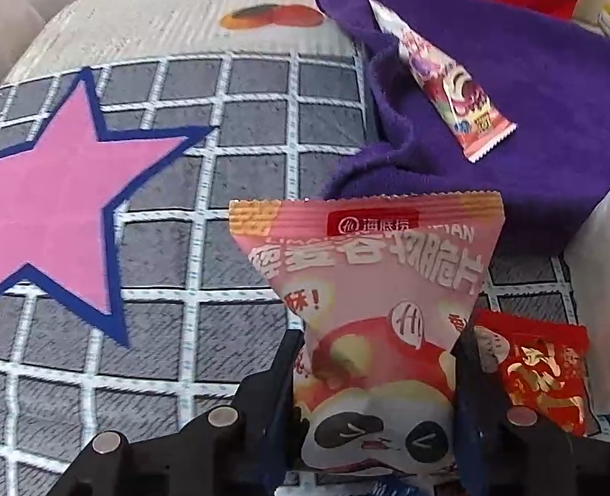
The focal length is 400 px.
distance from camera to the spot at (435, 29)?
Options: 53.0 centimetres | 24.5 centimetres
24.5 centimetres
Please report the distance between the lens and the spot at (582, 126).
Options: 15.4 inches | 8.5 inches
8.5 inches
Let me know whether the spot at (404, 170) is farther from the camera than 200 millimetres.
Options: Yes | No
No
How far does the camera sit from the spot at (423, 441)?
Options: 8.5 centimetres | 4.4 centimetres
8.5 centimetres
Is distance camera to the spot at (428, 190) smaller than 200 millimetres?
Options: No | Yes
Yes
